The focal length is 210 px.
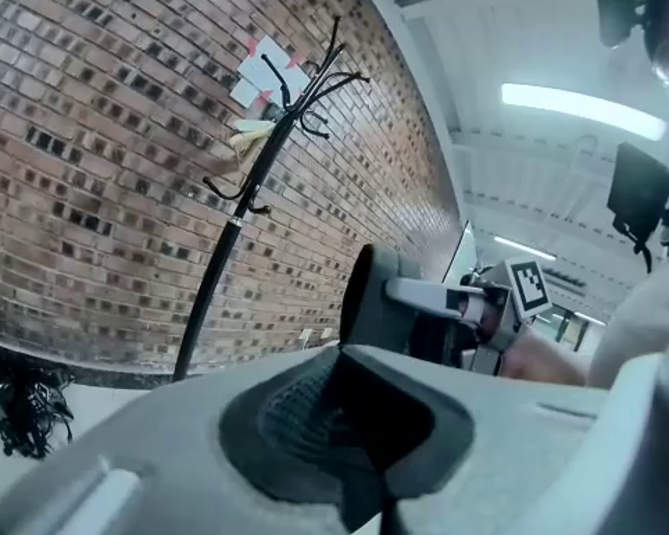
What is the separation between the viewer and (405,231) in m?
1.956

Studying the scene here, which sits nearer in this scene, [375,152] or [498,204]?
[375,152]

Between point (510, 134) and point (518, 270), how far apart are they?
2.767 meters

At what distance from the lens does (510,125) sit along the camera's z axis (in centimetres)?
155.9

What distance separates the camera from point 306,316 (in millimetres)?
1405

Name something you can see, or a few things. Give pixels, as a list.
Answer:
- bag (361,410)

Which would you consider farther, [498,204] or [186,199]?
[498,204]

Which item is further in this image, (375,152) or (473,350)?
(375,152)

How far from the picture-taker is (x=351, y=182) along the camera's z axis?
1212 mm

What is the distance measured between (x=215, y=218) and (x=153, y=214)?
0.238 metres

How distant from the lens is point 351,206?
129.6 cm

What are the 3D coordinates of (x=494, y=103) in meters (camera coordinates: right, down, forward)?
(1.623, -1.632, 1.419)

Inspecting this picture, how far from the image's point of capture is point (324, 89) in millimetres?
819

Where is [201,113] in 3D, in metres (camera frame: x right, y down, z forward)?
(-0.479, -0.538, 0.562)

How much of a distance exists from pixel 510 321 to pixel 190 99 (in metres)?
0.986

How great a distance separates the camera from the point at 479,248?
4387 mm

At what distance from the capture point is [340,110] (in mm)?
938

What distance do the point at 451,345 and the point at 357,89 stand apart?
51.67 inches
